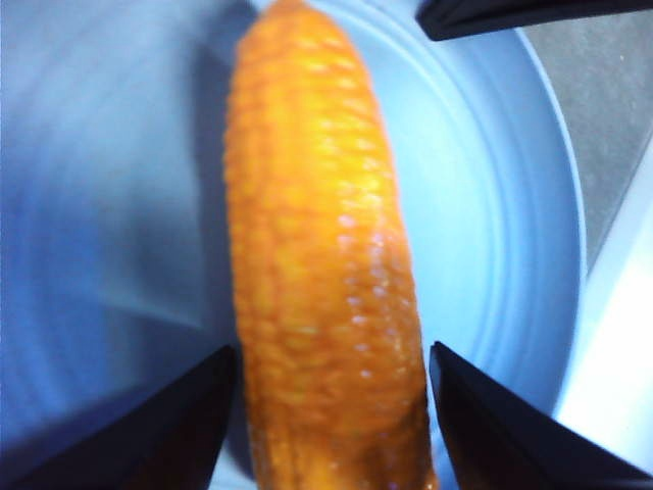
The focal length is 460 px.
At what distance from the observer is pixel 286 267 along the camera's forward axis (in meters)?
0.100

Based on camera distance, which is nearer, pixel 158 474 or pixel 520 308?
pixel 158 474

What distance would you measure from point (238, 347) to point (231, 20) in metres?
0.095

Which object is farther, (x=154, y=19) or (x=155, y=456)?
(x=154, y=19)

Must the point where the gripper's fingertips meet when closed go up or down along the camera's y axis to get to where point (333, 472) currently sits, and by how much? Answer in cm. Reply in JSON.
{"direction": "down", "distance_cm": 1.8}

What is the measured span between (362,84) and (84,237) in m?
0.080

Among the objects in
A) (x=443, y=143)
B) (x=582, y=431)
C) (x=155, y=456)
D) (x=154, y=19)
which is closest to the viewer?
(x=155, y=456)

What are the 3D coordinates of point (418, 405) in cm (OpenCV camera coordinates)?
(1.9, 3.6, 10.5)

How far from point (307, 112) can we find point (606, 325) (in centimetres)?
25.8

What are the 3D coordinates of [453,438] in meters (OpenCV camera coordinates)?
(0.027, 0.043, 0.104)

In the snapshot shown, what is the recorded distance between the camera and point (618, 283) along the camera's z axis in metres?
0.287

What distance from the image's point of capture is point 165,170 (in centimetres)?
13.0

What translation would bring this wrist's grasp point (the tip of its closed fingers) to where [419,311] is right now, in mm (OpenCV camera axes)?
(31, -5, 50)

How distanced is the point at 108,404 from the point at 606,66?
0.319 meters

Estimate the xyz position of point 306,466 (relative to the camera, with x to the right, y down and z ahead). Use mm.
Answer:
(-6, 47, 99)

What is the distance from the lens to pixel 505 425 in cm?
8.1

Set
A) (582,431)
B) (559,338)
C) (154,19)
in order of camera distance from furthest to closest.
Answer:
(582,431) → (559,338) → (154,19)

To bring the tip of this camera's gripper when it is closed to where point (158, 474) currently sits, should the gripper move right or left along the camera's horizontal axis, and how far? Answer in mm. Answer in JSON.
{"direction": "left", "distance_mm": 32}

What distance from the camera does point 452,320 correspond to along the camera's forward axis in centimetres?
18.2

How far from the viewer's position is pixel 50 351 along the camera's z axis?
116 millimetres

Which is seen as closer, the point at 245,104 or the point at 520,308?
the point at 245,104

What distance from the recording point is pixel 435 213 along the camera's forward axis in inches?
6.98

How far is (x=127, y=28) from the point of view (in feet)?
0.412

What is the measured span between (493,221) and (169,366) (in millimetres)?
133

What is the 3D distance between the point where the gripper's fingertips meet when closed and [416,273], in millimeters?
61

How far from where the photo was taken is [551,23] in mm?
266

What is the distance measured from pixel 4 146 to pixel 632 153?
32.7 cm
